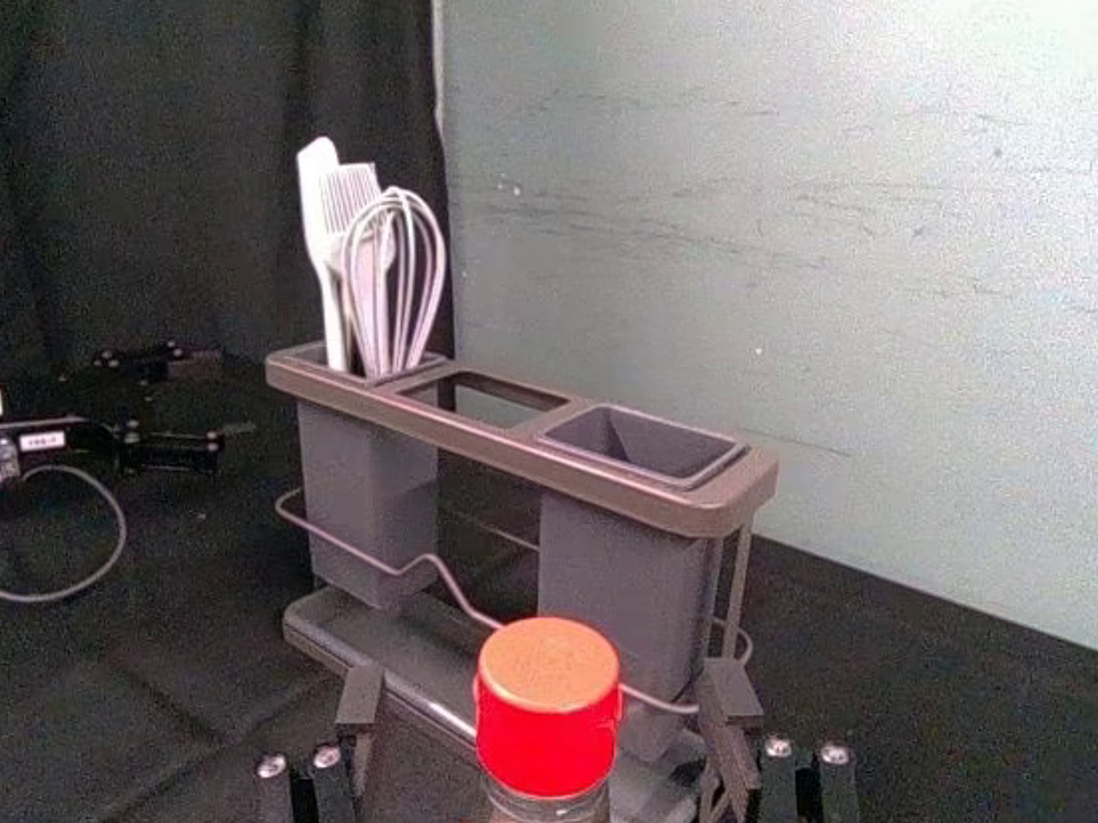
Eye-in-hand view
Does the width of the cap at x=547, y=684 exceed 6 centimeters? No.
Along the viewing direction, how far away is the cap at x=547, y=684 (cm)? 15.0 centimeters.
